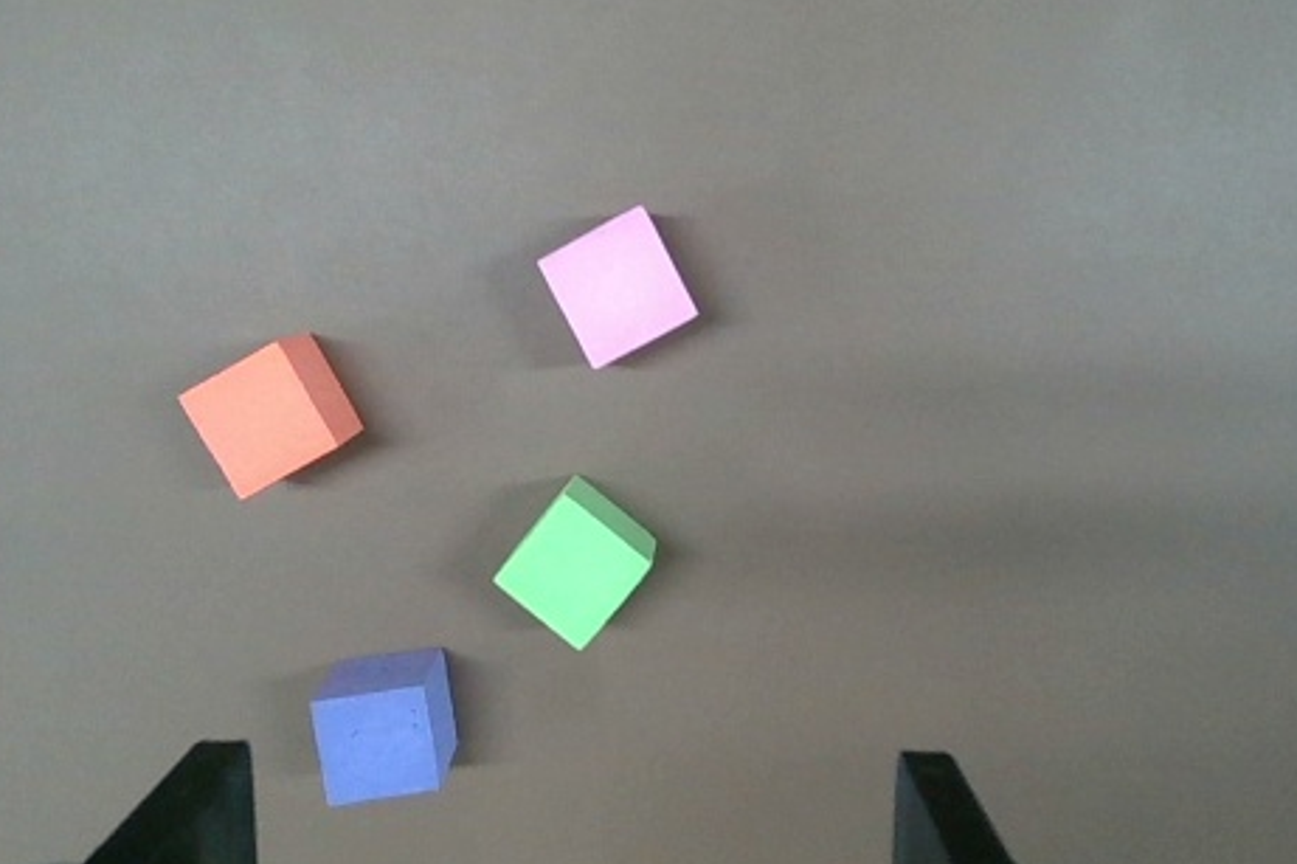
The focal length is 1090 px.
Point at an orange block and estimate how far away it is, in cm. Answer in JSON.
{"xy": [277, 412], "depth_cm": 55.7}
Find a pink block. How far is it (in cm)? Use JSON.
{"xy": [614, 277], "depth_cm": 54.6}
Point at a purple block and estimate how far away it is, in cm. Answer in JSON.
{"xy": [384, 707], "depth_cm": 57.7}
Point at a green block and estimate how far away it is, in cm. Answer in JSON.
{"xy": [583, 558], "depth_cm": 56.7}
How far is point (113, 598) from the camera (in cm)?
63.0
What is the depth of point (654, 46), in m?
0.594
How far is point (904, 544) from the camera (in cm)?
62.8
